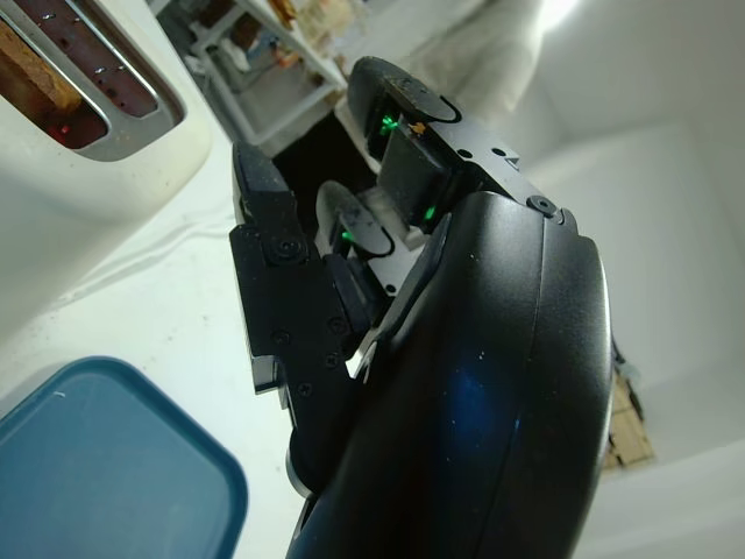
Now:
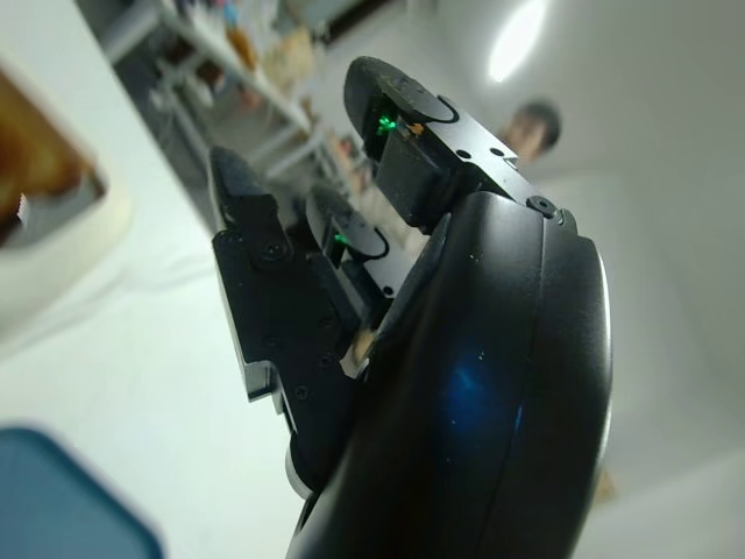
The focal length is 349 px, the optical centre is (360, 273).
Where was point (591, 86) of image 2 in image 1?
[656, 28]
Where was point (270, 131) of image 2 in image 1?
[304, 90]
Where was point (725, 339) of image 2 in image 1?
out of view
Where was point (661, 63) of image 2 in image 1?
[733, 4]
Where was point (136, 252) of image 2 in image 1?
[195, 200]
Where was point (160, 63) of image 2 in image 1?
[194, 27]
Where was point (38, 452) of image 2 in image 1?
[121, 383]
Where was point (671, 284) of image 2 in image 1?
[735, 250]
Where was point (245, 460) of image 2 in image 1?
hidden
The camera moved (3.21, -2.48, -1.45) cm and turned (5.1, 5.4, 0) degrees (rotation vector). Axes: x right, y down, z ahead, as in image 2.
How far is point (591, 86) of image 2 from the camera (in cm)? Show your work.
Same point in image 1: (656, 28)
Lens distortion: too large to triangulate
Estimated depth ~ 264.8 cm
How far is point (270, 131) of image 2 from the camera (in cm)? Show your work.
Same point in image 1: (304, 90)
Lens distortion: small
With the camera's turn undone = (304, 90) rotated by (-5.1, -5.4, 0) degrees = (273, 125)
Shift in y = 125 - 131 = -6 px, too small to triangulate
Estimated depth ~ 298.2 cm
